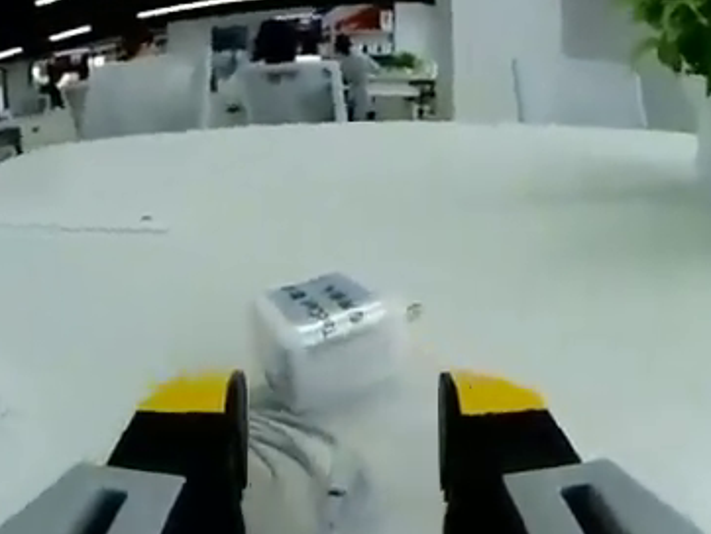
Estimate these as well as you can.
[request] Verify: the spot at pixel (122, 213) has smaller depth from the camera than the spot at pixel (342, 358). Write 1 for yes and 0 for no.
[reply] 0
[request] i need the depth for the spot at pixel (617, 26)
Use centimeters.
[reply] 214.9
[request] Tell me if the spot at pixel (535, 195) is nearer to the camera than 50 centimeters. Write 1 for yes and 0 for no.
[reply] 1
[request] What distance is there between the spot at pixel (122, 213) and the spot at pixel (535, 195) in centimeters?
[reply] 39.1
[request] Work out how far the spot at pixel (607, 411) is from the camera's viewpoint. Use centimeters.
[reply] 13.2
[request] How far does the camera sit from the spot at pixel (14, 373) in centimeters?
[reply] 14.5
